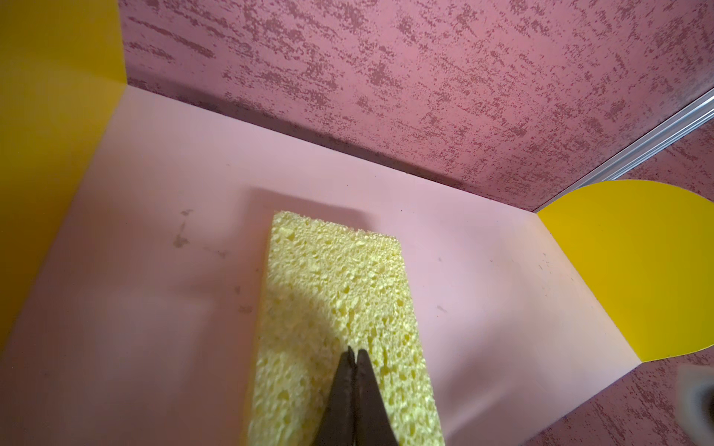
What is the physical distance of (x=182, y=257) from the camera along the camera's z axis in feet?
0.348

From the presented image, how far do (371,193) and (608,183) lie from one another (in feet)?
1.114

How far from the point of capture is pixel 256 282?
0.116 metres

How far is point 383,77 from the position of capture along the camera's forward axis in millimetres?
302

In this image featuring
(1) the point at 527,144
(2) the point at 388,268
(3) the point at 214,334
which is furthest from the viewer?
(1) the point at 527,144

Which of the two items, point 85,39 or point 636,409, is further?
point 636,409

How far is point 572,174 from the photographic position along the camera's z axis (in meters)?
0.592

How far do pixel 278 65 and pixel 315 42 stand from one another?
1.79 inches

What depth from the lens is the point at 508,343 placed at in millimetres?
184

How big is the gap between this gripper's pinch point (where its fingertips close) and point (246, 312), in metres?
0.049

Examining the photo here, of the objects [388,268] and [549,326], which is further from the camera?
[549,326]

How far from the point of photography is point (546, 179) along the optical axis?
1.905 feet

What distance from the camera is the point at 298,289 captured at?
10.0 cm

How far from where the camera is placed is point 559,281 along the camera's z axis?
11.61 inches

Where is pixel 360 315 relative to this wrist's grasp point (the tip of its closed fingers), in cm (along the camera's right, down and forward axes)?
(0.3, -1.5, 0.8)

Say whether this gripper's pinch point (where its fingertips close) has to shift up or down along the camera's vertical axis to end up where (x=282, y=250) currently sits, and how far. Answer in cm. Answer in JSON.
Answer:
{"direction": "up", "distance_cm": 3.9}

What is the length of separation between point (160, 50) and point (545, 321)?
432 millimetres

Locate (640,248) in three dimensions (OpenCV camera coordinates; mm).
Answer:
(338, 29, 296)

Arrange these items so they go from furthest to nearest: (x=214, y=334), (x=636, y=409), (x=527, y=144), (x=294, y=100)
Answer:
(x=636, y=409) > (x=527, y=144) > (x=294, y=100) > (x=214, y=334)

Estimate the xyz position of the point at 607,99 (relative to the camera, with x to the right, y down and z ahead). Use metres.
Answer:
(0.421, -0.190, 0.415)

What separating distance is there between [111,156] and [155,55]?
0.195 meters

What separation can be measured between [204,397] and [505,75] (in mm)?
428

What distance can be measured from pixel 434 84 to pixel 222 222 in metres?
0.309

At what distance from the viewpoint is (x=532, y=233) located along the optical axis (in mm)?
335

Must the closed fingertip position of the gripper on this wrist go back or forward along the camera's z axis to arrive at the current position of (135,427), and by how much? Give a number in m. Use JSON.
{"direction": "back", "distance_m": 0.019}

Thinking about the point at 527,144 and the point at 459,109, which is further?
the point at 527,144

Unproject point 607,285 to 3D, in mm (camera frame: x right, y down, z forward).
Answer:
(320, 75, 317)
